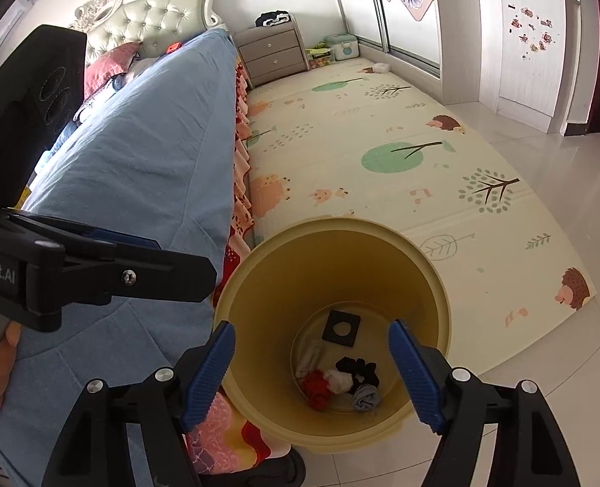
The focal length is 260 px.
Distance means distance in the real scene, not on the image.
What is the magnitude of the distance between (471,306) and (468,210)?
0.28 m

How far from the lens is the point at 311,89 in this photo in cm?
126.3

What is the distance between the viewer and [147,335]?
0.20m

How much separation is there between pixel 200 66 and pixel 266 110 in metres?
0.66

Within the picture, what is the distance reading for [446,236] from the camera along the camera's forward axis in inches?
22.62

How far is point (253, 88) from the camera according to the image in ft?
5.03

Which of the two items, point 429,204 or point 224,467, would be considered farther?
point 429,204

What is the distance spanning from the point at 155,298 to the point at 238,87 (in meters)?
1.26

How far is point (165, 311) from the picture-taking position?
0.23 meters

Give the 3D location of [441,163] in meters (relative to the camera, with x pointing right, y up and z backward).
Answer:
(0.449, 0.264, -0.716)

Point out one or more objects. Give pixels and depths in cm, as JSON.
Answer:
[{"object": "blue-covered bed", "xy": [142, 151], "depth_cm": 28.1}, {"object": "play mat", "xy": [374, 142], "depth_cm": 84.7}]

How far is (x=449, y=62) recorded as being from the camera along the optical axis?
762mm

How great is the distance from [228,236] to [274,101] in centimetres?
113.9

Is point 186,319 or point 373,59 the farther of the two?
point 373,59

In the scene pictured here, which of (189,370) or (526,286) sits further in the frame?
(526,286)

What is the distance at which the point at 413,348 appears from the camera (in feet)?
0.28

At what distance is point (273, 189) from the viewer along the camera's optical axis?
83.2 cm

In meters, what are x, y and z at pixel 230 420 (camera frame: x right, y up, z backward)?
(-0.077, -0.188, -0.223)
